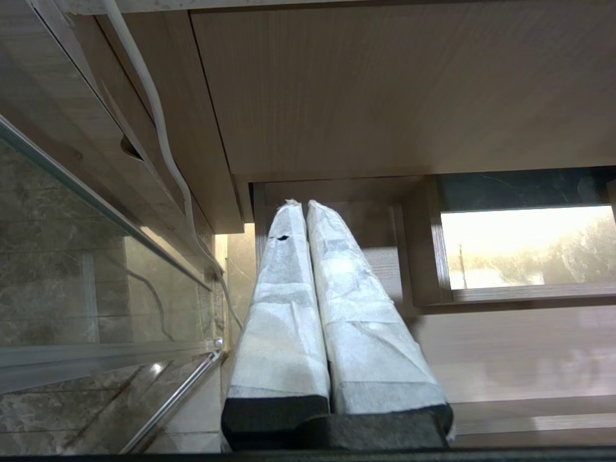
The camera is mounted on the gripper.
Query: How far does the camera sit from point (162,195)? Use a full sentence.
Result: The distance between the lens and point (162,195) is 39.2 centimeters.
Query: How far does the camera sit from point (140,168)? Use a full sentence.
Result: The distance between the lens and point (140,168) is 32.8 centimeters.
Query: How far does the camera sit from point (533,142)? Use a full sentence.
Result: The distance between the lens and point (533,142) is 47.2 centimeters.
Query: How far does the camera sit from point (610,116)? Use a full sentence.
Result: The distance between the lens and point (610,116) is 42.4 centimeters.
